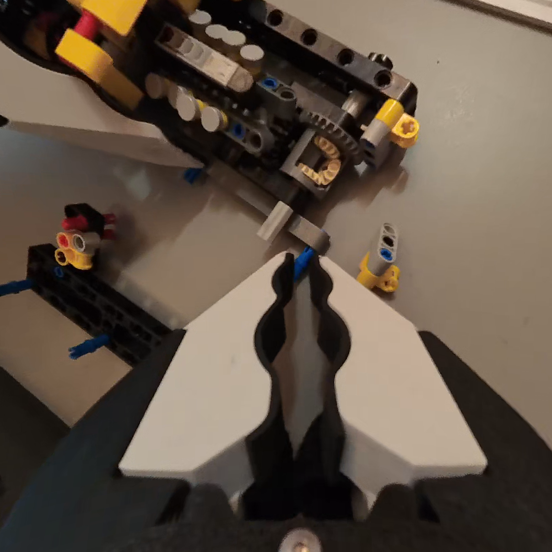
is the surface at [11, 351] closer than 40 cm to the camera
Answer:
Yes
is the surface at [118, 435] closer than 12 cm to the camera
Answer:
Yes
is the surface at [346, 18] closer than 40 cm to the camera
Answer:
Yes
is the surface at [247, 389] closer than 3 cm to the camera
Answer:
No
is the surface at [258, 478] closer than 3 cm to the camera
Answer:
No
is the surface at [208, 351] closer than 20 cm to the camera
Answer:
Yes
